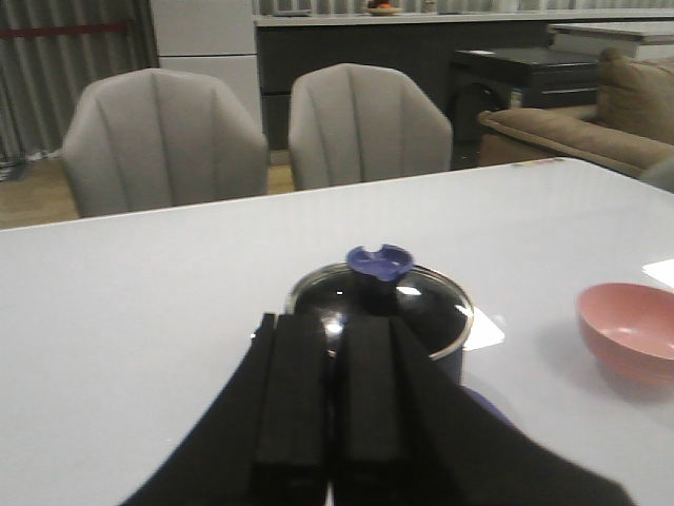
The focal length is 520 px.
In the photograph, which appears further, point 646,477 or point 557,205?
point 557,205

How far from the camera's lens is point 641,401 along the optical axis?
0.484 m

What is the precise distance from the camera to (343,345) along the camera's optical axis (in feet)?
0.347

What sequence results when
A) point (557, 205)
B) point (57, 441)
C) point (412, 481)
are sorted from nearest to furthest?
point (412, 481) < point (57, 441) < point (557, 205)

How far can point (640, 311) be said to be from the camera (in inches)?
21.98

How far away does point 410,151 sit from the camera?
58.54 inches

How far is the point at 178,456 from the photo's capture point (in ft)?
0.238

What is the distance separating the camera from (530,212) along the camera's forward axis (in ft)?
2.950

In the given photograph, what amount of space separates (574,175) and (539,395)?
700mm

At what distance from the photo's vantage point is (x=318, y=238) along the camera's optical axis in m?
0.809

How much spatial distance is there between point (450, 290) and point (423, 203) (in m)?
0.457

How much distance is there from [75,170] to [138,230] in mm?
462

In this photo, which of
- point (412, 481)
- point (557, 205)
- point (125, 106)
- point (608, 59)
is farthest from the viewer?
point (608, 59)

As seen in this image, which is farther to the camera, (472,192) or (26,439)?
(472,192)

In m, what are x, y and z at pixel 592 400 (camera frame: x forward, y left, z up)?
(0.486, -0.237, -0.159)

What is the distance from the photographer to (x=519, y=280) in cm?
68.9

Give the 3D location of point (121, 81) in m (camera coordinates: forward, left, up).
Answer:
(1.298, 0.539, 0.369)

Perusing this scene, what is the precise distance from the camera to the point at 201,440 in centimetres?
7.6

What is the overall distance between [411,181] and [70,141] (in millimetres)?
780

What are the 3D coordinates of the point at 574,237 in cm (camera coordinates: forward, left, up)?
(80.8, -36.8, -1.3)

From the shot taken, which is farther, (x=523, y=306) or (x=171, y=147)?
(x=171, y=147)

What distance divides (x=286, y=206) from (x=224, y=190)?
1.624ft

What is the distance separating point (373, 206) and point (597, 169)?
531 millimetres
